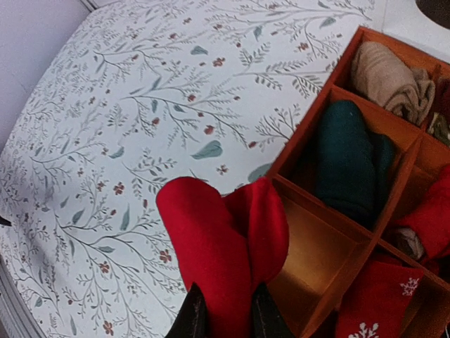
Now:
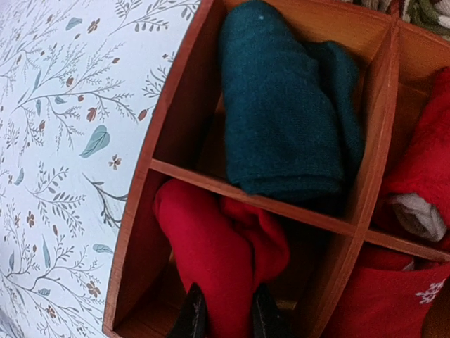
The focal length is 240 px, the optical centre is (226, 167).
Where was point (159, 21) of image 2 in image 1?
[275, 82]
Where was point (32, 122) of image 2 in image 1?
[145, 115]
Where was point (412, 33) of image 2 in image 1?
[430, 141]
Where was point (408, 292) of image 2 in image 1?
[395, 281]
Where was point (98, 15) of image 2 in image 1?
[223, 55]
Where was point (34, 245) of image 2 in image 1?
[114, 209]
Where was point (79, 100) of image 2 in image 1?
[199, 115]
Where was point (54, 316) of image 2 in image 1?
[106, 271]
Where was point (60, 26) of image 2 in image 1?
[184, 48]
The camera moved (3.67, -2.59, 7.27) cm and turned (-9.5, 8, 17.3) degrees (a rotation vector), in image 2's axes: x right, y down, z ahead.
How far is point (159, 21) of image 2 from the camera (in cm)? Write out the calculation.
Same point in image 1: (275, 82)
Lens distortion: too large to triangulate
Depth ≈ 15.9 cm
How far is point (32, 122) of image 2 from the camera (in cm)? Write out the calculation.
Same point in image 1: (145, 115)
Lens distortion: too large to triangulate
Depth ≈ 19.2 cm
